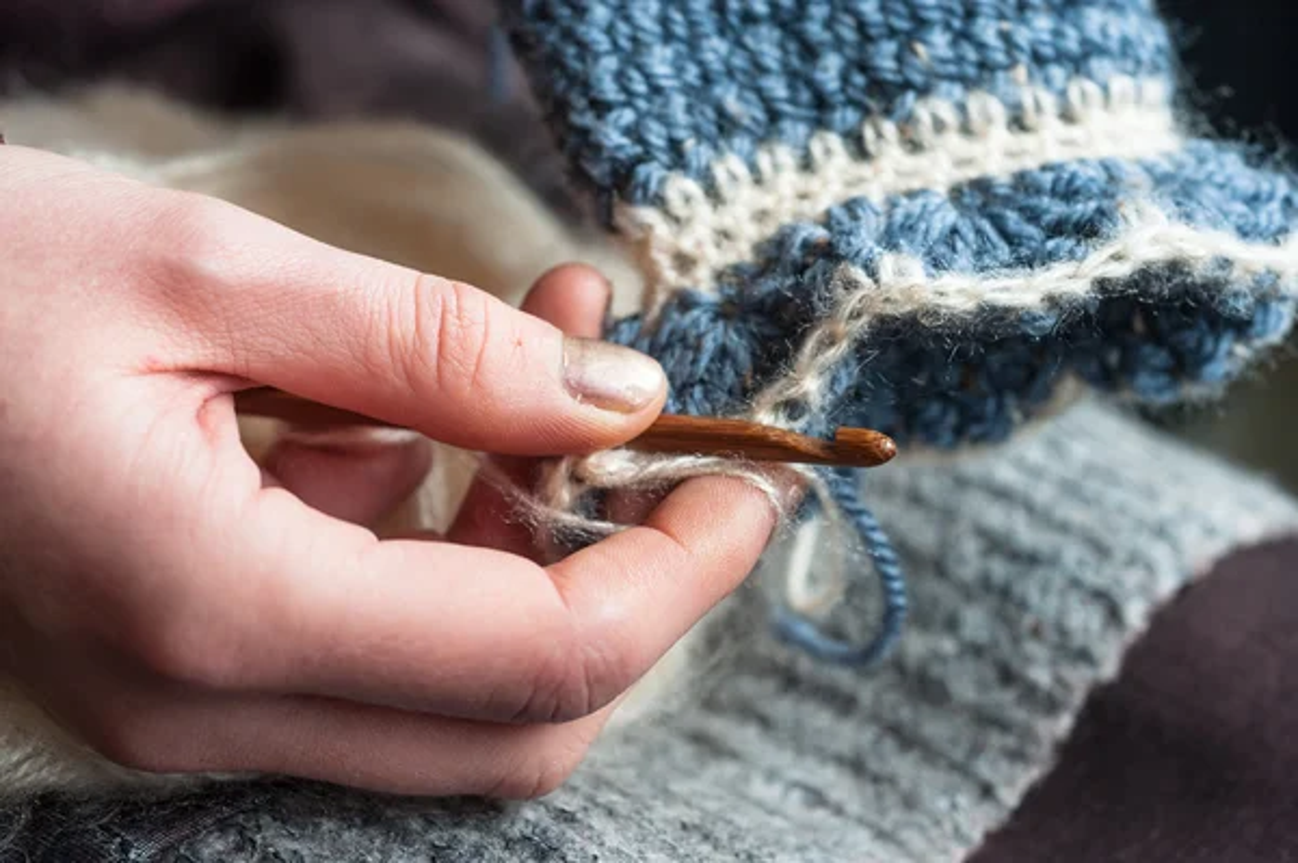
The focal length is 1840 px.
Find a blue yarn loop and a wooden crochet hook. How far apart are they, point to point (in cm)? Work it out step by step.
Blue yarn loop: at (881, 572), depth ≈ 25.8 cm
Wooden crochet hook: at (650, 440), depth ≈ 23.2 cm
Difference in the image plane ≈ 3.7 cm
Depth difference = 25.8 − 23.2 = 2.6 cm
Distance = √(difference in the image plane² + depth difference²) = √(3.7² + 2.6²) = 4.5 cm
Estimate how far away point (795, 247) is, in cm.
23.8
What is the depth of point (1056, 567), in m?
0.291
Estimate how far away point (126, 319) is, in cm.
21.4
